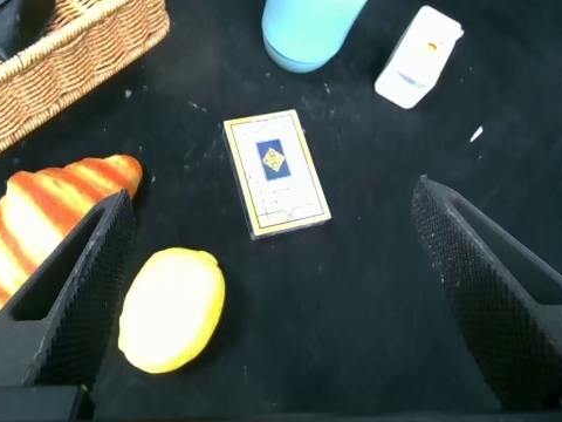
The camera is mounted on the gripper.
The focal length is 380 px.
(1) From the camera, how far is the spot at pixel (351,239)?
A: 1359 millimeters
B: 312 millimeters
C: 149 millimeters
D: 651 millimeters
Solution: B
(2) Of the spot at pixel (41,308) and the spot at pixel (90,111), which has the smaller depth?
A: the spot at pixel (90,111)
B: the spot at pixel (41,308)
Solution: B
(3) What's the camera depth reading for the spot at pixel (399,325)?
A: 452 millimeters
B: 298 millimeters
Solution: B
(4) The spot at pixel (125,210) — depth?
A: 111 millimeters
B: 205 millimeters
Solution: A
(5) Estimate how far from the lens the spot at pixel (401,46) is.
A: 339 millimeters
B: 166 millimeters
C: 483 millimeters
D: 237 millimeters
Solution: A
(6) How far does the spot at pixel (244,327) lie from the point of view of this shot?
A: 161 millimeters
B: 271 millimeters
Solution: B
